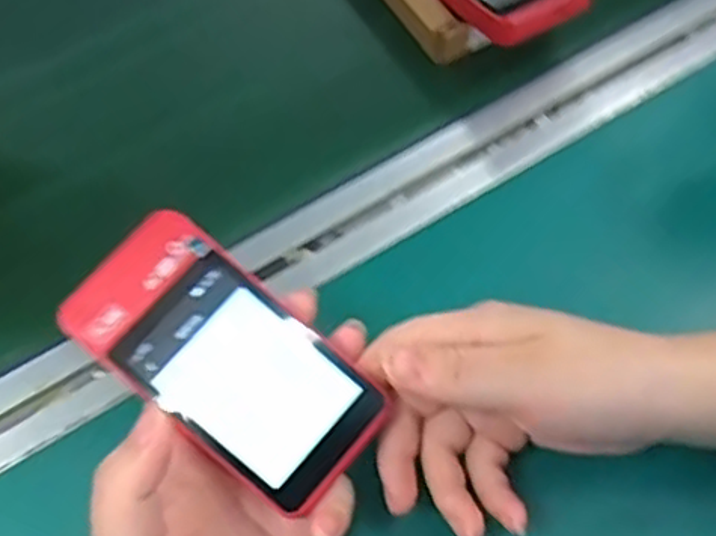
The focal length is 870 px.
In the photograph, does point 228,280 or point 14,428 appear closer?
point 228,280

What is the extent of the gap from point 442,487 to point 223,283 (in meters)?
0.119

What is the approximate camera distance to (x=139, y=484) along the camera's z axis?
28.4 centimetres

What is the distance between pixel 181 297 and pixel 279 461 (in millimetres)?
74

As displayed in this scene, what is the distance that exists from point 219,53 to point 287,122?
0.071m

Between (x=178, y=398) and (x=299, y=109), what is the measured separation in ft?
0.800

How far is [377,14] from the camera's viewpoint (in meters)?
0.528

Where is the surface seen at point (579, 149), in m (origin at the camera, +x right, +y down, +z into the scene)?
(0.121, -0.065, 0.473)

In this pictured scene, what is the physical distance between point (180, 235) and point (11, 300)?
0.134 meters

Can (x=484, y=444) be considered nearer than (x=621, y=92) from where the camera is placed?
Yes

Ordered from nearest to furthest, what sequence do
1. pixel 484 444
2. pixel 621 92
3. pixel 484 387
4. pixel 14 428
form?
pixel 484 387 → pixel 484 444 → pixel 14 428 → pixel 621 92

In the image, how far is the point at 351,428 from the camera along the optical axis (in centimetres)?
33.6

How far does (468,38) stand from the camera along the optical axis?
0.505m

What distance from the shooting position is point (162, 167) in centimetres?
52.2

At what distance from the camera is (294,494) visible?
32.7 cm

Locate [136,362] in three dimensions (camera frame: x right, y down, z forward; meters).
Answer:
(-0.083, 0.036, 0.331)

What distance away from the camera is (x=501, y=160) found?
0.480 meters

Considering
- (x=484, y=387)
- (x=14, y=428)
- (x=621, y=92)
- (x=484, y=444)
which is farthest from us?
(x=621, y=92)

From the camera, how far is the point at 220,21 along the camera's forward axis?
56.6cm

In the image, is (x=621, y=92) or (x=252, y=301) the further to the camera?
(x=621, y=92)

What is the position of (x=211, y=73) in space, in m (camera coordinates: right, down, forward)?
(-0.090, -0.121, 0.548)

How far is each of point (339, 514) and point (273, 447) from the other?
0.116ft

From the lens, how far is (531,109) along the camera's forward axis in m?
0.494
